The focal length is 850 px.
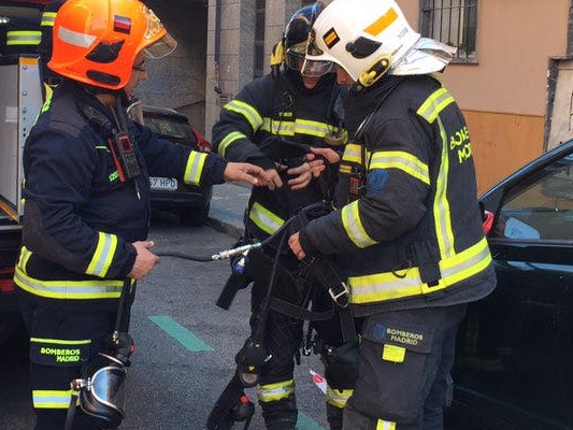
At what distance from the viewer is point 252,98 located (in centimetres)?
379

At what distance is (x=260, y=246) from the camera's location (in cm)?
312

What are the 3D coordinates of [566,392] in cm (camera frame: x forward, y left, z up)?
(304, -95, -60)

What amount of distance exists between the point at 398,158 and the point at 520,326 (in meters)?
0.98

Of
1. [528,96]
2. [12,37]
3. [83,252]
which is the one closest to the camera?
[83,252]

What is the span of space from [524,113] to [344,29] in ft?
18.7

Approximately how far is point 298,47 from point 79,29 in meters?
1.21

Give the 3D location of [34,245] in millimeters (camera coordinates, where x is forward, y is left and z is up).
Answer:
(2553, 762, -93)

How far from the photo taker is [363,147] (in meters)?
2.83

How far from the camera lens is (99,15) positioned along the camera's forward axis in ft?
8.42

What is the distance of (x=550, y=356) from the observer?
309cm

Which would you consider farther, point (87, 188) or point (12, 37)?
point (12, 37)

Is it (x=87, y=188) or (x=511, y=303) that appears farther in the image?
(x=511, y=303)

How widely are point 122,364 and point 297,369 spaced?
2.17 meters

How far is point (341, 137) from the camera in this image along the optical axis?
12.3 feet

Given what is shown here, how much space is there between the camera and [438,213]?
8.87 ft

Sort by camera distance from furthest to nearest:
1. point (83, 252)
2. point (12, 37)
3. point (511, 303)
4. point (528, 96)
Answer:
point (528, 96), point (12, 37), point (511, 303), point (83, 252)

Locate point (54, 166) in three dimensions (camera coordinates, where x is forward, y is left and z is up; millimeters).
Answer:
(2513, 696, 146)

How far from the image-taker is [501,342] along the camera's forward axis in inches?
130

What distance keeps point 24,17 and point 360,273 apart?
2454mm

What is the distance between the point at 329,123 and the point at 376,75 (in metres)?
1.02

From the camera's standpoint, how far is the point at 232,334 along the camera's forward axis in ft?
17.8
